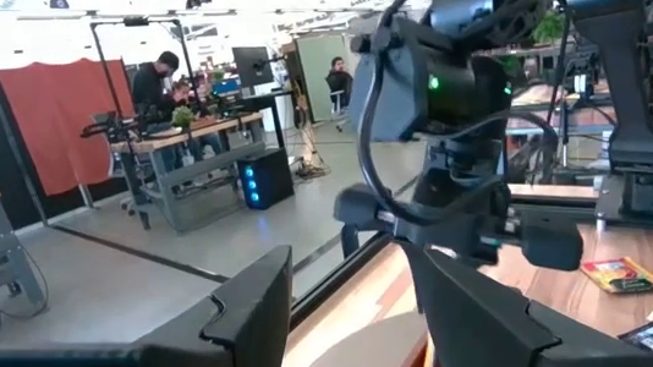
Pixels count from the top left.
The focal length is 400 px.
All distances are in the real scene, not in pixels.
What's the as-the-crow-flies distance from the spot at <241, 56> to the spot at <140, 315>?
Estimated: 2.7 m.

What is the Euclidean distance between the spot at <83, 160> and the spot at <56, 113>?
Around 0.5 m, point to point.

distance camera the spot at <83, 160>
4.1 m from the camera.

Is it the spot at <73, 229> or the spot at <93, 292> that's farther from the camera?
The spot at <73, 229>, it's more distant.

Would you say the spot at <140, 315> or the spot at <56, 113> is farther from the camera?
I think the spot at <56, 113>.

